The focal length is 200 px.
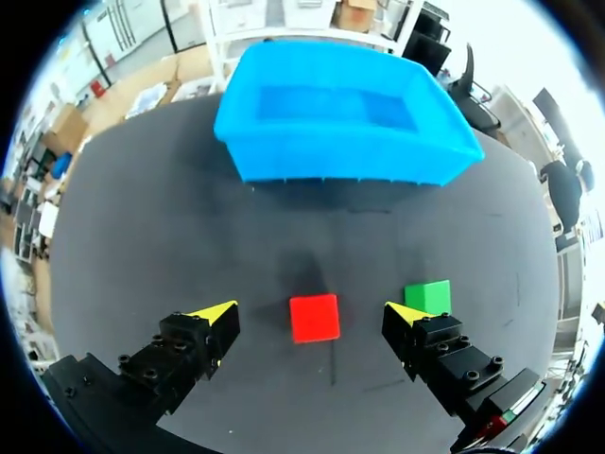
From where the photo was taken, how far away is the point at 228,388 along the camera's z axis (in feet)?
0.383

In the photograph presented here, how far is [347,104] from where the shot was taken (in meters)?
0.211

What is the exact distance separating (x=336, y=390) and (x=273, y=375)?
2.10 inches

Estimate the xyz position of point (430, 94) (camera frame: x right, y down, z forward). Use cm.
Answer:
(14.8, -17.1, 17.0)

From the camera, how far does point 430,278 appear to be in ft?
0.530

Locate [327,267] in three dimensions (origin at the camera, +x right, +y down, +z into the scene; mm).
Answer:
(13, 28, 155)

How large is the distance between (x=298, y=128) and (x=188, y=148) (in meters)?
0.147

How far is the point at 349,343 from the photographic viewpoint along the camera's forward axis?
5.48 inches

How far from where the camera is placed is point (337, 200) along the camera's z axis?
17.3cm

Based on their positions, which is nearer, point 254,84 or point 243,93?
point 243,93

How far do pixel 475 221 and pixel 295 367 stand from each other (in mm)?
257

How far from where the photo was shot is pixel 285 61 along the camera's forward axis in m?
0.174

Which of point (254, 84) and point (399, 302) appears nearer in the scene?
point (399, 302)

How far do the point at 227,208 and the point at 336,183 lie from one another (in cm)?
10.0

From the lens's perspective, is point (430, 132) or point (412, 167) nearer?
point (412, 167)

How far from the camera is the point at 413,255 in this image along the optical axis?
0.544ft

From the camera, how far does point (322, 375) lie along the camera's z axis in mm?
129
